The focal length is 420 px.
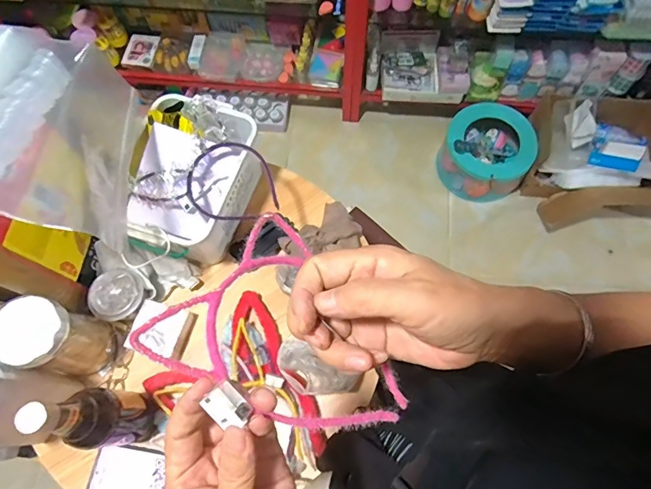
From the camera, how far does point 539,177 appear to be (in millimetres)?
1382

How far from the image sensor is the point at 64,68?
1.548 ft

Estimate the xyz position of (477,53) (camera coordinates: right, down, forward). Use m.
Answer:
(0.493, -0.619, 1.369)

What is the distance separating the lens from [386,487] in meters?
0.35

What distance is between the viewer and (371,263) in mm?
244

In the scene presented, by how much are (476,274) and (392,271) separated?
1.21 meters

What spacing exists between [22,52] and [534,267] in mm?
1372

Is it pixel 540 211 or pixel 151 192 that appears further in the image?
pixel 540 211

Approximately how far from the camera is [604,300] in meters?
0.30

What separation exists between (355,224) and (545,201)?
1.04 meters

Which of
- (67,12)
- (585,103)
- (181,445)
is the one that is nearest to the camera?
(181,445)

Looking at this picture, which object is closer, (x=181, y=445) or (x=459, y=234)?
(x=181, y=445)

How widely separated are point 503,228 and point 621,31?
0.62 meters

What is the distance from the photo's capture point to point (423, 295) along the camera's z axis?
223 mm

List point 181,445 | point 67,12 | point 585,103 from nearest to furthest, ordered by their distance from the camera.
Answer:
point 181,445, point 585,103, point 67,12

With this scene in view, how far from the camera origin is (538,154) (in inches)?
51.76

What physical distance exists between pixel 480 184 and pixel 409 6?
600mm

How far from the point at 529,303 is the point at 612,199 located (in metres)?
1.38

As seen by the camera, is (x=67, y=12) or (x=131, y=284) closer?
(x=131, y=284)

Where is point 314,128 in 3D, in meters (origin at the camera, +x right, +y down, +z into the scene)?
(-0.040, -0.428, 1.553)

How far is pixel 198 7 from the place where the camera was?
1.42 metres

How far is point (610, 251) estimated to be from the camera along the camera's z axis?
4.442 ft

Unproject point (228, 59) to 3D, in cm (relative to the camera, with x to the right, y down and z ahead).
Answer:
(-33.2, -63.5, 144.6)
